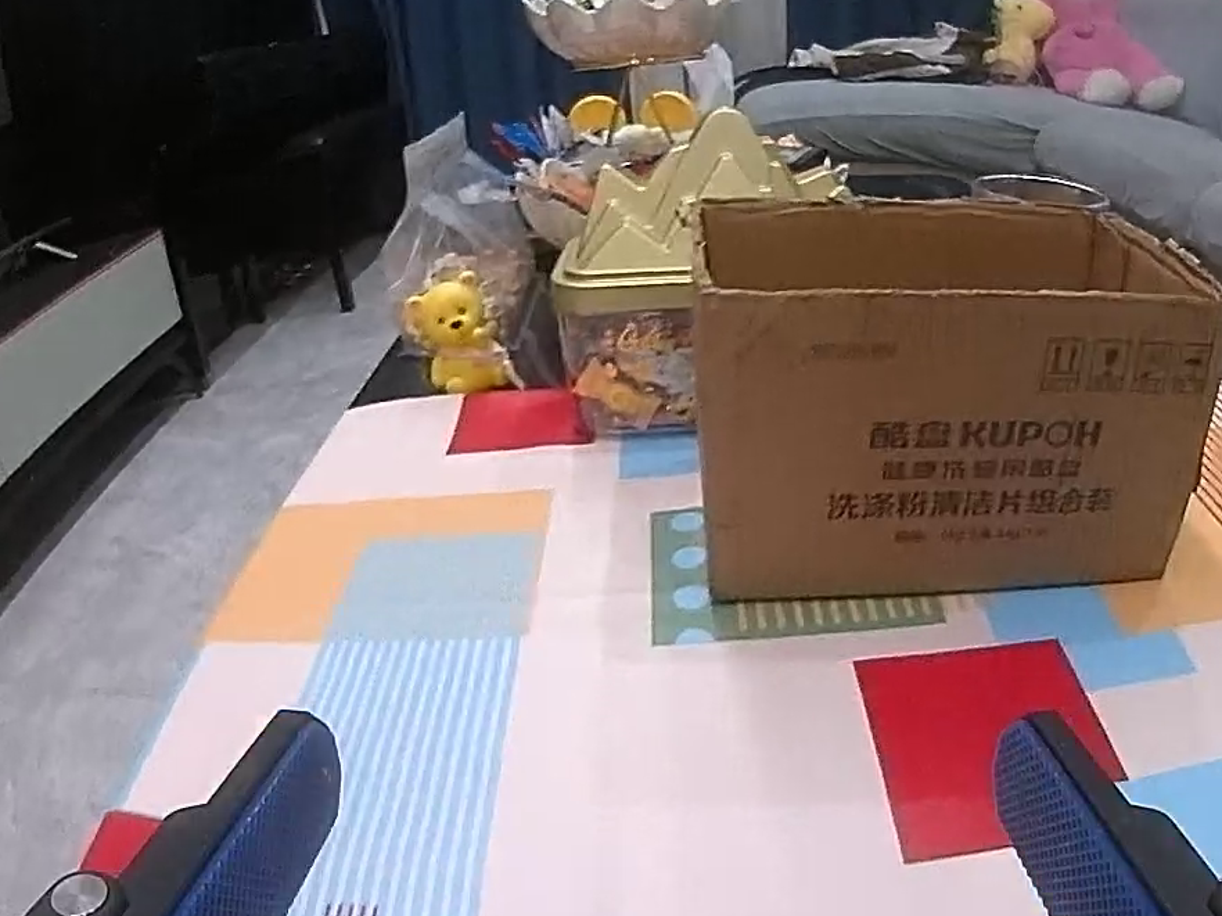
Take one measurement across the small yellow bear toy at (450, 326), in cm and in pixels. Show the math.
Physical size: about 8.7 cm
Edge pixels: (433, 280), (476, 391)
Apparent size = sqrt((476 - 433)^2 + (391 - 280)^2) = 119 px
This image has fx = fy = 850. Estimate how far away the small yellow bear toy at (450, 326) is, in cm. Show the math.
Distance from the camera = focal length * physical size / apparent size = 850 * 8.7 / 119 = 62.1 cm
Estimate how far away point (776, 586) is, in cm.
38.3
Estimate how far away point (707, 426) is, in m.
0.340
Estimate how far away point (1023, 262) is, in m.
0.434
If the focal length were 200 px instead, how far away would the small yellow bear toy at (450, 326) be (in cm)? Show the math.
Distance from the camera = focal length * physical size / apparent size = 200 * 8.7 / 119 = 14.6 cm
